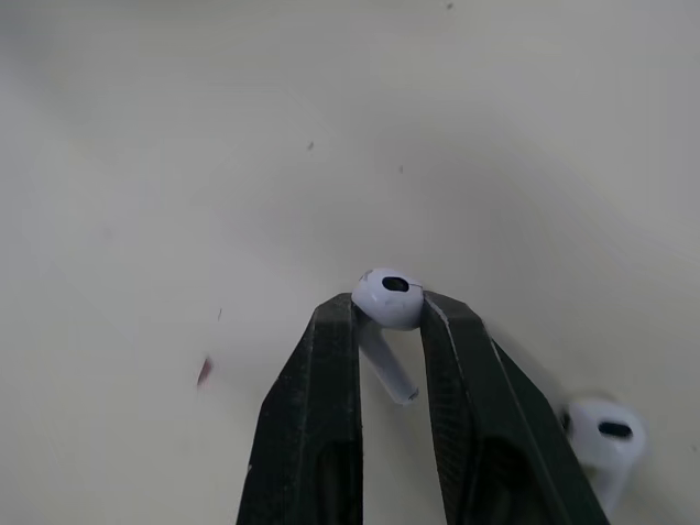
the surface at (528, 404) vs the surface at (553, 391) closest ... surface at (528, 404)
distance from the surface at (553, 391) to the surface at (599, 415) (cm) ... 1.1
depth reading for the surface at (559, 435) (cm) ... 6.1
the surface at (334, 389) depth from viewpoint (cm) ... 6.6
